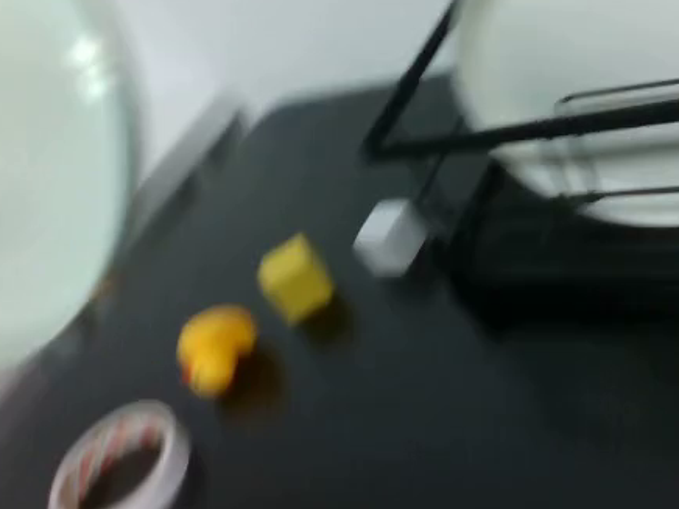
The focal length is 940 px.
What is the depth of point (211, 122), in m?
0.955
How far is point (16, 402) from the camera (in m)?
0.714
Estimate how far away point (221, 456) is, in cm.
57.2
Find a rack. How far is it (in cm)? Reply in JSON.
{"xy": [519, 254], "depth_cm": 56.6}
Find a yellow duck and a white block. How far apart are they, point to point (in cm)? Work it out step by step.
Yellow duck: at (218, 335), depth ≈ 62.6 cm
White block: at (391, 238), depth ≈ 62.6 cm
Offset in the image plane ≈ 13.1 cm
Depth offset = 62.6 − 62.6 = 0.0 cm
Distance = √(offset in the image plane² + depth offset²) = √(13.1² + 0.0²) = 13.1 cm
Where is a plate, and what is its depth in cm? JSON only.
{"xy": [592, 2], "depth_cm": 47.4}
